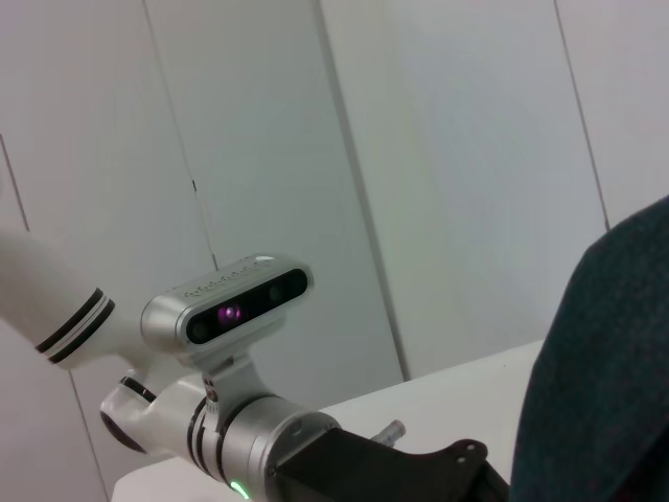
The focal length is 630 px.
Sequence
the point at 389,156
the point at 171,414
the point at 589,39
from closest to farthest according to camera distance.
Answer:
the point at 171,414 → the point at 589,39 → the point at 389,156

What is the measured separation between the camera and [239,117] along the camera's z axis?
127.9cm

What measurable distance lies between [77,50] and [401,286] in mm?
771

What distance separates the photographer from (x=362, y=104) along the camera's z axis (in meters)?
1.20

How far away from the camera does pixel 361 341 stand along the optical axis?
134.2 cm

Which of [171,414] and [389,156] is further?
[389,156]

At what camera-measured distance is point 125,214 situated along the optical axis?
1235 millimetres

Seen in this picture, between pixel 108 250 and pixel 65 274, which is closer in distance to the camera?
pixel 65 274

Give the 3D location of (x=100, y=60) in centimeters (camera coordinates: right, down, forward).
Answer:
(-46.2, -37.2, 122.5)

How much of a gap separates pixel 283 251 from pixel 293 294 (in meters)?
0.94

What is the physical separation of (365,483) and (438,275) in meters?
0.80

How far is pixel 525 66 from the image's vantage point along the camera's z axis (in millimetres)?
704

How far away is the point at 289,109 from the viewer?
1.30 m

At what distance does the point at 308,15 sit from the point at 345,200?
384 mm

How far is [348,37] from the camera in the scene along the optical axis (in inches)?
46.12

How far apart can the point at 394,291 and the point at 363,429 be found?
642 mm

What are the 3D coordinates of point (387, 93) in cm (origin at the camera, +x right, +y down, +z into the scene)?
(7.7, -27.2, 107.7)

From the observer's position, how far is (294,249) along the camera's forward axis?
1.31 m

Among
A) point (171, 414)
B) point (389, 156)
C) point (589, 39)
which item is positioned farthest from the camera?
point (389, 156)

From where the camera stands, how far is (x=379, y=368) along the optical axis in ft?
4.44

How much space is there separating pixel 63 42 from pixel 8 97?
145 millimetres

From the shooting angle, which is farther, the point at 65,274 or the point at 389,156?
the point at 389,156

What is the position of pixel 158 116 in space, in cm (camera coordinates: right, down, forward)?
(-36.0, -26.9, 124.7)
